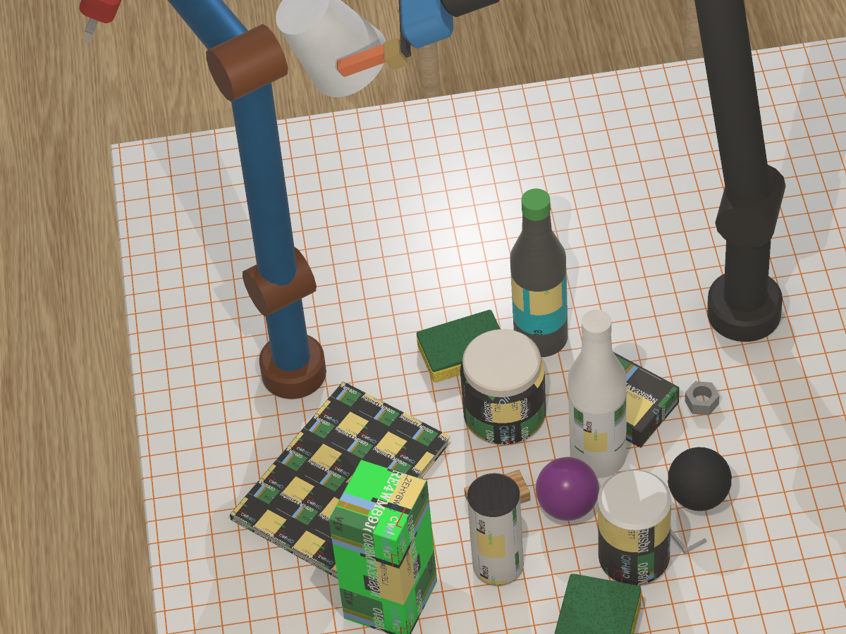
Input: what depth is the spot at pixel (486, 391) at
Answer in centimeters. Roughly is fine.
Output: 276 centimetres.
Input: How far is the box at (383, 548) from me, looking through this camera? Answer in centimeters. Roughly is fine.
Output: 256 centimetres.
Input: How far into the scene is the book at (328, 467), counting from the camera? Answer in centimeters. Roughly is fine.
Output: 281 centimetres.
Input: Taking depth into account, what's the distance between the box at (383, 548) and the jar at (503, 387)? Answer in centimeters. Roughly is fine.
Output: 28 centimetres.
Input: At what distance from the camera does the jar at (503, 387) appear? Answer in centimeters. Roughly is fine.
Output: 275 centimetres.
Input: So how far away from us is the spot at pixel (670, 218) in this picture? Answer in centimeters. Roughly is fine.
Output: 301 centimetres.
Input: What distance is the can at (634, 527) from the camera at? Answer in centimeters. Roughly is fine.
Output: 262 centimetres.
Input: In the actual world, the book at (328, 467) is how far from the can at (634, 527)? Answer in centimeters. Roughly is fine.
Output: 37 centimetres.
